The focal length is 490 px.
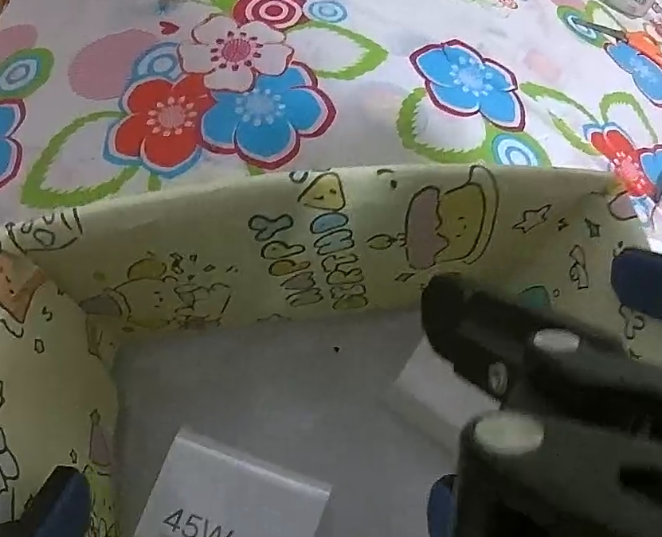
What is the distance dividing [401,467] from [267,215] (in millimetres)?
117

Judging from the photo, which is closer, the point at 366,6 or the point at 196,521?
the point at 196,521

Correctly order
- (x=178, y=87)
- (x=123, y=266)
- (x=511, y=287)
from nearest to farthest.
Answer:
(x=123, y=266), (x=511, y=287), (x=178, y=87)

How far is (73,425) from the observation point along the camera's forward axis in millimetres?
128

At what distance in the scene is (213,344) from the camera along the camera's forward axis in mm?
188

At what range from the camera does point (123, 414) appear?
0.561 ft

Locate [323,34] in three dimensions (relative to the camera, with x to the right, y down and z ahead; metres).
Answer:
(0.000, -0.153, 0.294)

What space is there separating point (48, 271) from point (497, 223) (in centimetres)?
13.4

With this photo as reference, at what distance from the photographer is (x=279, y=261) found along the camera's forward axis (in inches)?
5.60

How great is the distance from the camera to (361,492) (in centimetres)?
17.5

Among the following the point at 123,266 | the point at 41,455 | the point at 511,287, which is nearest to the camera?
the point at 41,455

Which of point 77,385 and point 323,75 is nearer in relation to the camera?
point 77,385

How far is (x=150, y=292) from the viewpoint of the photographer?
0.471 feet

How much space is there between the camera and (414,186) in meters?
0.130

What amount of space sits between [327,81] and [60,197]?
16.1 centimetres

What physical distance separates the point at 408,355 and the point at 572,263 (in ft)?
0.258

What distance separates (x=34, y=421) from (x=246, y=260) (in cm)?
7.4

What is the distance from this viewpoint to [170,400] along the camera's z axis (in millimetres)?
178

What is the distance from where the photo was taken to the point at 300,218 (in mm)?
128

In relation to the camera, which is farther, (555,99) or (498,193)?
(555,99)

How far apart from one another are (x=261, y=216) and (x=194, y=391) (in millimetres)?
91

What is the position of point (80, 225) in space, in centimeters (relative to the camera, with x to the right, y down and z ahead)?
(-6.1, -1.2, 10.9)

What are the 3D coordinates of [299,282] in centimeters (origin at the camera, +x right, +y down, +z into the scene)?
(-1.0, 0.4, 15.6)
